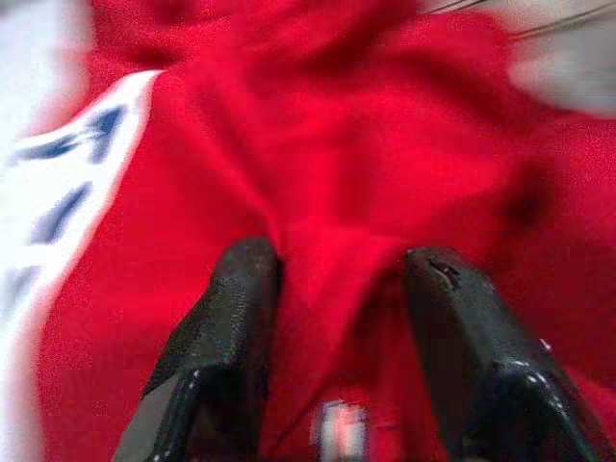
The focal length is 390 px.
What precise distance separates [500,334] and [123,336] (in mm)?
80

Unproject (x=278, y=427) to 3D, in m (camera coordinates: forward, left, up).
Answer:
(0.079, 0.007, -0.039)

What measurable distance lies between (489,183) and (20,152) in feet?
0.630

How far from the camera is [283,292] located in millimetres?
91

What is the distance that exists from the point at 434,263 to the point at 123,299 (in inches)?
3.00

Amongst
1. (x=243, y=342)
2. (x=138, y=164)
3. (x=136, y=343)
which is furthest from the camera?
(x=138, y=164)

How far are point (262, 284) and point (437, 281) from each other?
3.4cm

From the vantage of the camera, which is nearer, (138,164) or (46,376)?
(46,376)

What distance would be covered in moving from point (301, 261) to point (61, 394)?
6.2 cm

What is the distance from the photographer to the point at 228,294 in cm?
7.1

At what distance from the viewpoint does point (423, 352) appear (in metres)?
0.080

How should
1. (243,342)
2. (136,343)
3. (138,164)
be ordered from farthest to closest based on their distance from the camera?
(138,164) > (136,343) > (243,342)

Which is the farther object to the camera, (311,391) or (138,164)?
(138,164)

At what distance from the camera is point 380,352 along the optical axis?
0.284ft

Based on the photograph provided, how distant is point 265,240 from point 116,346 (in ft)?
0.139

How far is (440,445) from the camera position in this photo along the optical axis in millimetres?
73

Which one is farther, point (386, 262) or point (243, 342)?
point (386, 262)

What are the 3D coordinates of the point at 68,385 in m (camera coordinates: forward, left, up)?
(0.089, 0.055, -0.035)

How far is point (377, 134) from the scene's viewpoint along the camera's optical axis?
118 mm

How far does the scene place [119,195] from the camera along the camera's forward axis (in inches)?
5.06

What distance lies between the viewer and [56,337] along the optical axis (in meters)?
0.098

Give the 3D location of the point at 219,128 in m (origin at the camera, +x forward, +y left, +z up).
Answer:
(0.127, 0.030, 0.034)

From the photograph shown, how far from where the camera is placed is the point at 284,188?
113 millimetres
